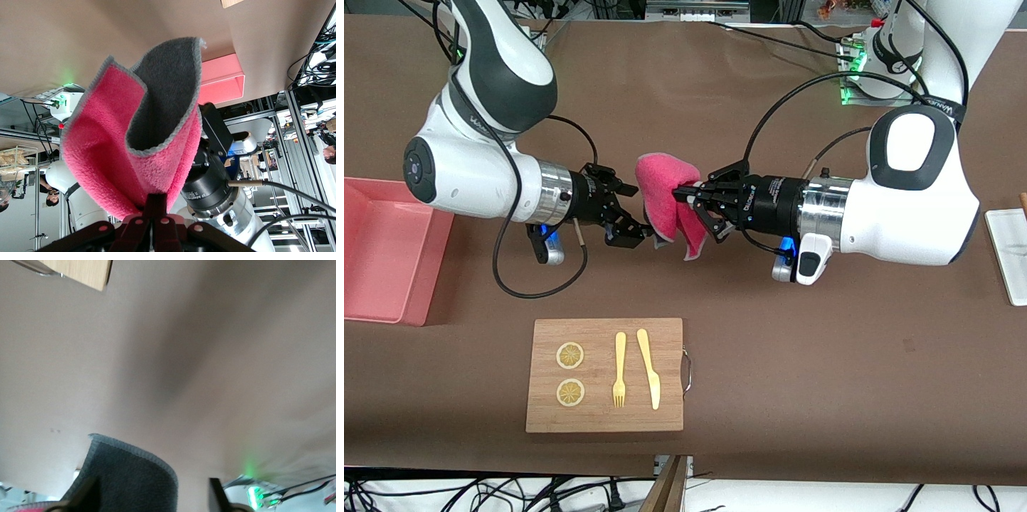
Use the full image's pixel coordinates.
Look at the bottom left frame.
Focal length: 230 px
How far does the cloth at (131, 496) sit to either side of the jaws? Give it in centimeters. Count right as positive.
-1.5
